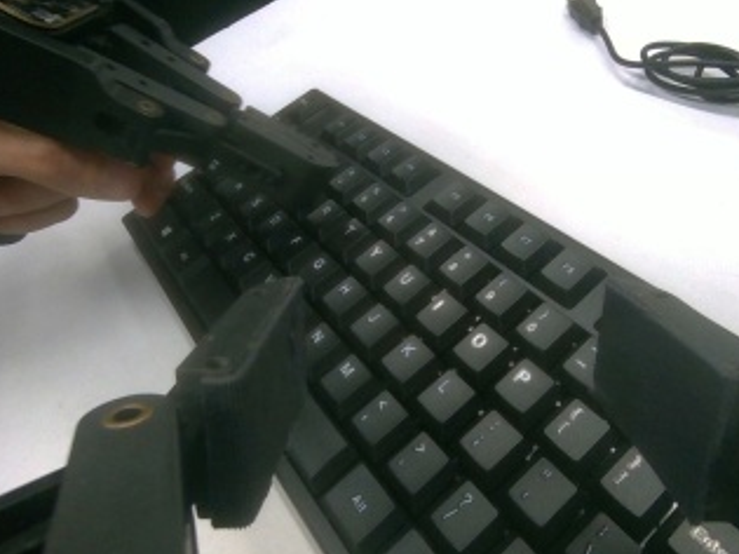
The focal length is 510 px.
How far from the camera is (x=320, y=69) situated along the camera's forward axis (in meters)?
0.348

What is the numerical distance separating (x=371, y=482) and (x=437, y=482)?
1.9 cm

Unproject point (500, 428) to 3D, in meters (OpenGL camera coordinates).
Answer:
(0.038, -0.043, -0.143)

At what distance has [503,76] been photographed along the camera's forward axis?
28.7cm

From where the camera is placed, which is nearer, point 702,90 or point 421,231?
point 421,231

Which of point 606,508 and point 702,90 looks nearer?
point 606,508

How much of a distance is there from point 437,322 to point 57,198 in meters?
0.156

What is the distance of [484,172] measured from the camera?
0.794 ft

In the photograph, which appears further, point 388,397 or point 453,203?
point 453,203

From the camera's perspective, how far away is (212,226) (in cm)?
24.0

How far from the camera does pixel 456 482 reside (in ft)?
0.459

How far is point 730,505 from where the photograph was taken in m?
0.068

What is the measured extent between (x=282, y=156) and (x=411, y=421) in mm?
110

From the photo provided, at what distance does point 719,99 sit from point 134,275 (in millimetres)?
293

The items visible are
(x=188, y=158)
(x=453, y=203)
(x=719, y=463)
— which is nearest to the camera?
(x=719, y=463)

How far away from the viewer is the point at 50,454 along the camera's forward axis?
208mm

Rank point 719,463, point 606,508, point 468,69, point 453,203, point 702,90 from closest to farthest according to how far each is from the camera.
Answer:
1. point 719,463
2. point 606,508
3. point 453,203
4. point 702,90
5. point 468,69

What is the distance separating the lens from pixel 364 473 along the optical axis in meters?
0.148

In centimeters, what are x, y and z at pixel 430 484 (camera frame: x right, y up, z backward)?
(1.7, -5.7, -14.0)

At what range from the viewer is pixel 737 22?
0.262m

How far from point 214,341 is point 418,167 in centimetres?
16.1

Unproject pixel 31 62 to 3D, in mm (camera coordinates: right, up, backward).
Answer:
(-98, 63, -155)
